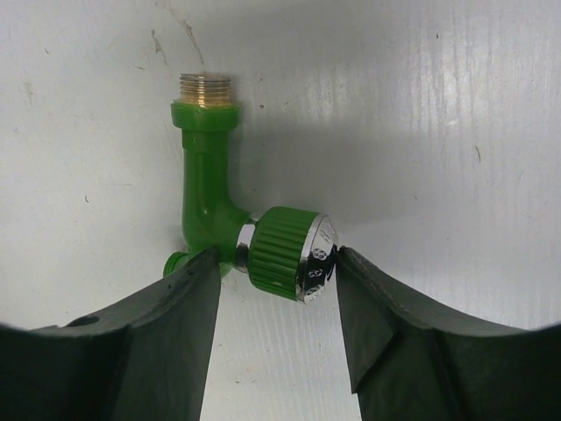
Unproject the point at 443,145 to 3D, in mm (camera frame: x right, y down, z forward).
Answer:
(64, -27, 133)

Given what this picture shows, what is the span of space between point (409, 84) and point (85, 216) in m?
0.176

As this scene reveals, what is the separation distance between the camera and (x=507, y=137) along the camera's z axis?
12.7 cm

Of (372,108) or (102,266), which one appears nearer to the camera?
(372,108)

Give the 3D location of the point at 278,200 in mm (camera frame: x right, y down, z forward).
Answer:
(-2, -7, 158)

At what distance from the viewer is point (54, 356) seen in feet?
0.141

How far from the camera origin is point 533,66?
0.388ft

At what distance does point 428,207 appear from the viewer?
0.144 m

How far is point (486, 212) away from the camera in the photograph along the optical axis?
0.455 feet

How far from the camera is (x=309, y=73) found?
0.444 feet

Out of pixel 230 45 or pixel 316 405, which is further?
pixel 316 405

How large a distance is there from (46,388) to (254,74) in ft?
0.419

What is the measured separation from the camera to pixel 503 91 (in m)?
0.122

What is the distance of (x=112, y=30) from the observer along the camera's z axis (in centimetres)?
14.8

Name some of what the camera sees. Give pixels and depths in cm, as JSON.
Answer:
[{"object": "green faucet", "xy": [210, 189], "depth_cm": 14.2}]

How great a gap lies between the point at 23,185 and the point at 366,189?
189 millimetres

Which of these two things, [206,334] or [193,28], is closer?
[206,334]

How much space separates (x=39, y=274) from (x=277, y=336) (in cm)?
15.7
